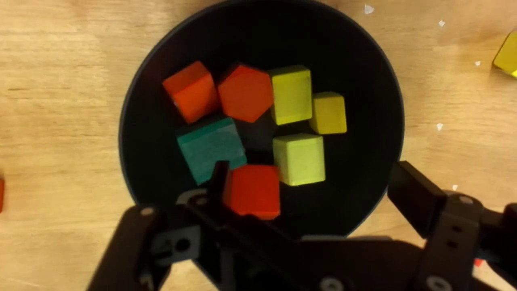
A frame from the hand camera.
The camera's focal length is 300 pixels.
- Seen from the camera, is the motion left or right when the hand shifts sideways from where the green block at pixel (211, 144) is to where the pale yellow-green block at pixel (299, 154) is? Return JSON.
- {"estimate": "right"}
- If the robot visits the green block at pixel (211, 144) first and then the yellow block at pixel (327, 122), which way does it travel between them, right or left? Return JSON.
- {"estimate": "right"}
